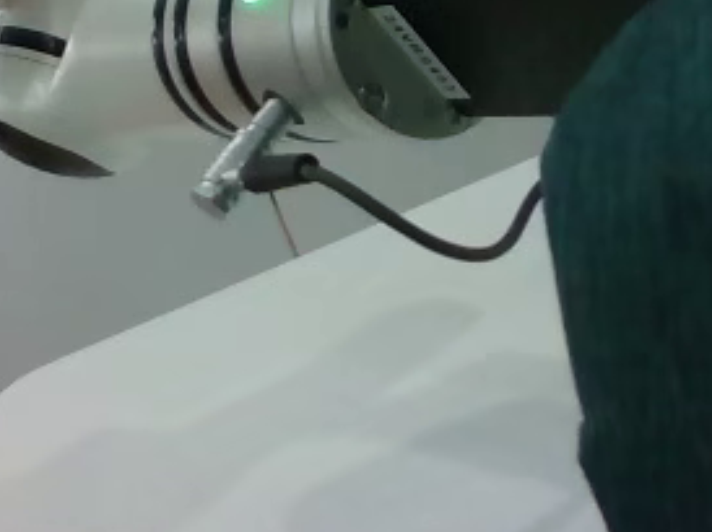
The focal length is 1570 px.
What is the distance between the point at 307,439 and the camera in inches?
22.97

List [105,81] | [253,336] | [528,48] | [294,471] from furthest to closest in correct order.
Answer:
[253,336]
[294,471]
[105,81]
[528,48]

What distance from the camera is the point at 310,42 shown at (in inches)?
14.79

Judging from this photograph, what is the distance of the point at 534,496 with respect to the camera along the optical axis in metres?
0.49

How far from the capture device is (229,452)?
23.37 inches

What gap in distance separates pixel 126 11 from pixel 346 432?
0.19 meters

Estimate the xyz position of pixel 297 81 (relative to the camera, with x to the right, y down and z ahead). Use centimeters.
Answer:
(-1.4, -4.6, 38.7)

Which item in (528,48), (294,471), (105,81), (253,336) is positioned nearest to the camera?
(528,48)

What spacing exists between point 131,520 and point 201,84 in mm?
205

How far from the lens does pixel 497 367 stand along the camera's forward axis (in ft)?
1.92

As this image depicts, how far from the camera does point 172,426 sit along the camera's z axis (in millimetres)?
634

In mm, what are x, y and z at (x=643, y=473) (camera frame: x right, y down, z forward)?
(38, 27, 213)

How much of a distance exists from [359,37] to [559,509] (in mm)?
177

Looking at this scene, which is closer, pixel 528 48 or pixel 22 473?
pixel 528 48

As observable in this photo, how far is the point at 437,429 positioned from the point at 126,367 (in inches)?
8.15

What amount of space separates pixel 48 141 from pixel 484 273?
236 mm

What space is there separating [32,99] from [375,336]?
0.21m

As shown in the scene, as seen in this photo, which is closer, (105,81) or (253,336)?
(105,81)

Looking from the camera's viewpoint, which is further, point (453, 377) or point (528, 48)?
point (453, 377)

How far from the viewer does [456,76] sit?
1.261 ft

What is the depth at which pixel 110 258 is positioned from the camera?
1484 millimetres

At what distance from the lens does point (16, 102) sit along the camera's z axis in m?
0.50

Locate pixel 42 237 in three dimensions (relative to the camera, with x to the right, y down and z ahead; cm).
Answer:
(-29.4, -2.7, 147.3)
